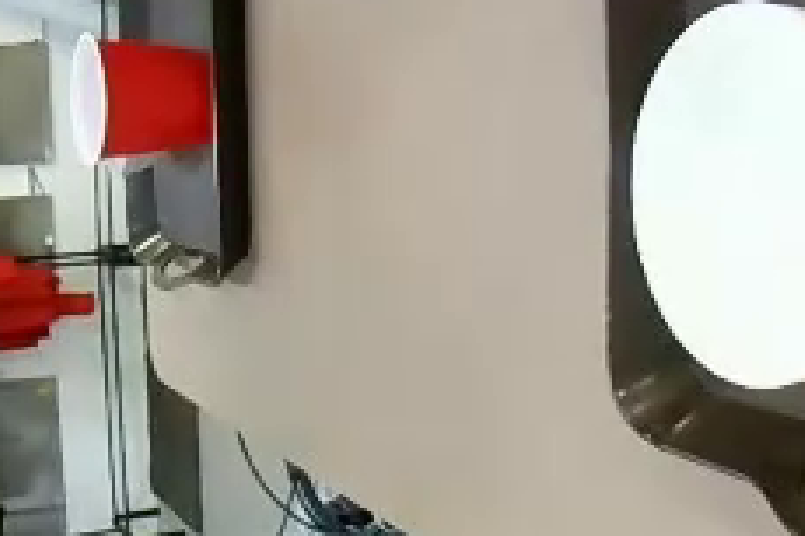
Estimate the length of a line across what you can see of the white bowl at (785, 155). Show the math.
True size ≈ 10.5 cm
Opposite edges: (787, 8), (787, 383)
Size in the image = 383 - 8 = 375 px
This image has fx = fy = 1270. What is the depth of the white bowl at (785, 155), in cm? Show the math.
Distance from the camera = focal length × true size / size in the image = 1270 × 10.5 / 375 = 35.6 cm
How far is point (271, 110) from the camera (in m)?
0.87
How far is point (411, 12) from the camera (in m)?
0.66
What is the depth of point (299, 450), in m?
0.90
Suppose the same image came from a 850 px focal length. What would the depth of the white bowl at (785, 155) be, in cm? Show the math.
Distance from the camera = focal length × true size / size in the image = 850 × 10.5 / 375 = 23.8 cm
